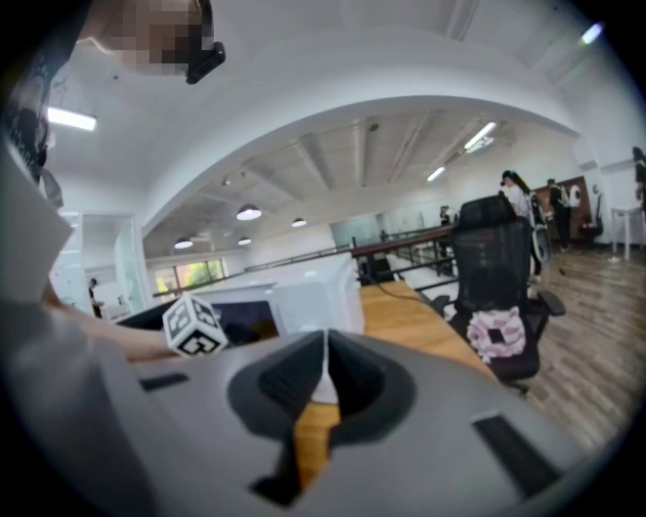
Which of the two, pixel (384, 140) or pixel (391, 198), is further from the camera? pixel (391, 198)
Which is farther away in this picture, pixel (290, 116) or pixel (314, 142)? pixel (314, 142)
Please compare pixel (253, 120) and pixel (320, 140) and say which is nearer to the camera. pixel (253, 120)
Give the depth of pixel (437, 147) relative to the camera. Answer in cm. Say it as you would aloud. three hundred fifteen centimetres
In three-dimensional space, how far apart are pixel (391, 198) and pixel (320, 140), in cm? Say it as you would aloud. two hundred ninety-two centimetres
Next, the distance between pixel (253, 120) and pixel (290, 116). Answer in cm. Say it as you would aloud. forty-one centimetres
